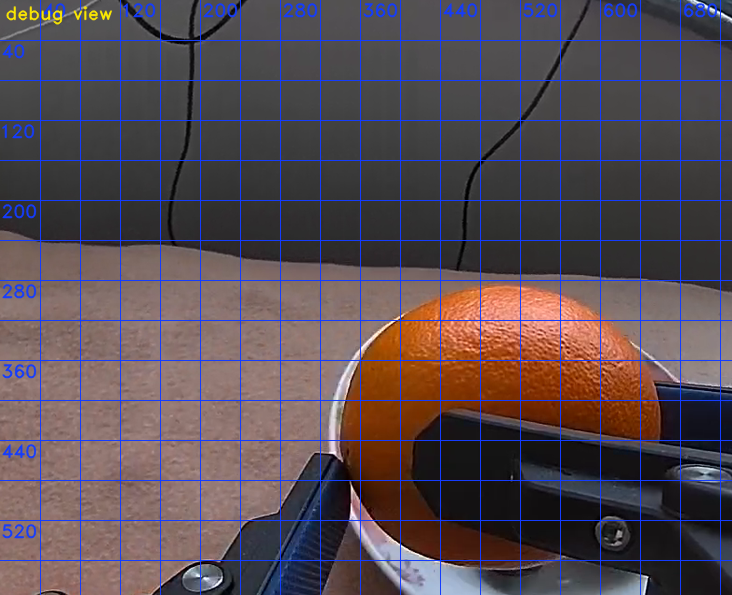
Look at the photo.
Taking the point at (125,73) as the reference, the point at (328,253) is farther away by 12 centimeters.
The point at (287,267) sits 32 centimeters from the camera.
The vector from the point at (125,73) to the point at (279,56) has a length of 11 centimeters.
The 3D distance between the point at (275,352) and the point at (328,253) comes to 23 centimeters.
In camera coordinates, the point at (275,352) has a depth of 27 centimeters.
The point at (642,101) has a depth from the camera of 42 centimeters.
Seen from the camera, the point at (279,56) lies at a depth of 38 centimeters.
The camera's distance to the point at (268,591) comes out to 7 centimeters.
